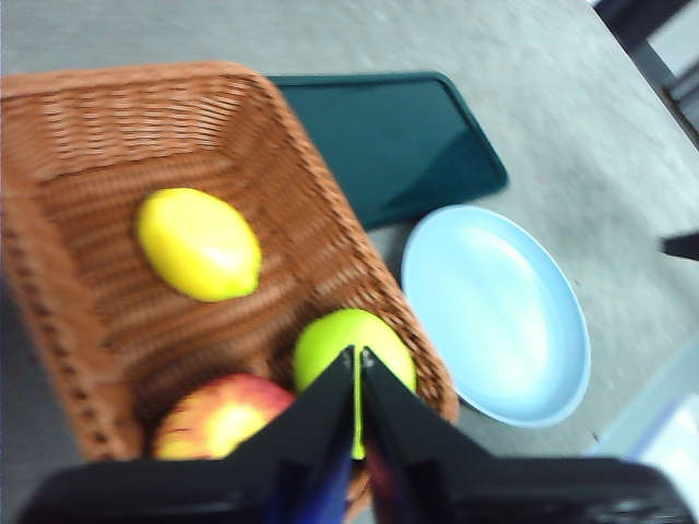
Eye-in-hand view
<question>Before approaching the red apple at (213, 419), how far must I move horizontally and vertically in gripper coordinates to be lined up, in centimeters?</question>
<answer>Shift 7 centimeters left and 8 centimeters down.</answer>
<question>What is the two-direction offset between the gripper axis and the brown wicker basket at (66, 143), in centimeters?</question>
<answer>You'd move 18 centimeters left and 3 centimeters up.</answer>
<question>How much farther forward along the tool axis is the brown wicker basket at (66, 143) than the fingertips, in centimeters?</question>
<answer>20 centimeters from the fingertips.</answer>
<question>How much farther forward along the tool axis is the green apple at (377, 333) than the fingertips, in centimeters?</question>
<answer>14 centimeters from the fingertips.</answer>
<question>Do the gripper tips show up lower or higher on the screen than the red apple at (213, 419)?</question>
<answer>In the photo, the gripper tips appear higher than the red apple at (213, 419).</answer>
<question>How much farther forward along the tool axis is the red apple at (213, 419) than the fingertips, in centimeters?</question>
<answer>8 centimeters from the fingertips.</answer>
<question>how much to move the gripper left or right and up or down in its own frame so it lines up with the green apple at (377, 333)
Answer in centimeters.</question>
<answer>Go 1 centimeter right and 7 centimeters down.</answer>
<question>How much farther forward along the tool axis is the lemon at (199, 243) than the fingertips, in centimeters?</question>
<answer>15 centimeters from the fingertips.</answer>
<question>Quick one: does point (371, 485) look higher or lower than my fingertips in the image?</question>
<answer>In the image, point (371, 485) appears lower than the fingertips.</answer>
